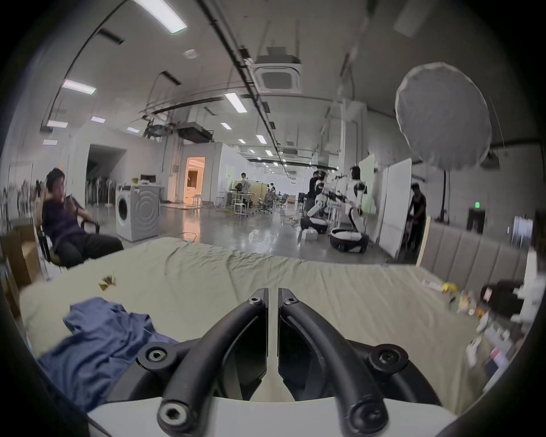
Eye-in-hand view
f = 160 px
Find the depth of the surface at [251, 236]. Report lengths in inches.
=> 130.8 in
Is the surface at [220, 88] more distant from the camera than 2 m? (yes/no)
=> yes
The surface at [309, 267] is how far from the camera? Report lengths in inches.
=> 33.4 in
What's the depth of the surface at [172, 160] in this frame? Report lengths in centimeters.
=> 609.5 cm
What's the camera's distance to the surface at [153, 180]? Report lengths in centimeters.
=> 574.9 cm
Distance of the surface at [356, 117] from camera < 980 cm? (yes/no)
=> yes
